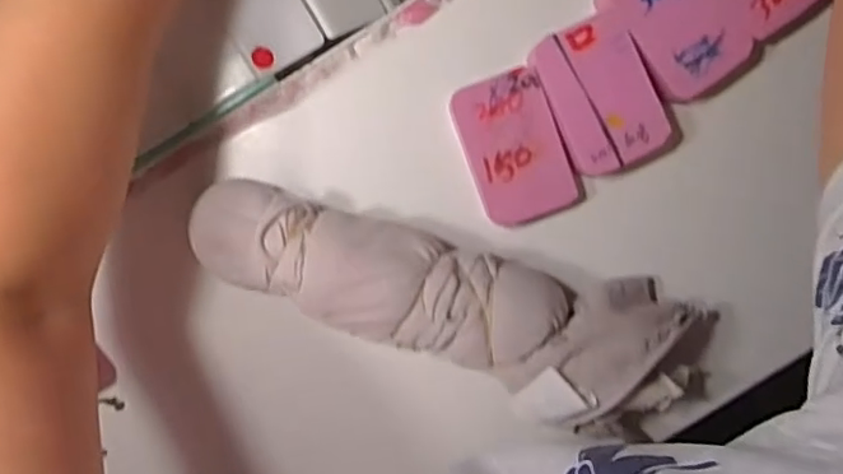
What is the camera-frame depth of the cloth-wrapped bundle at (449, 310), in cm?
33.9
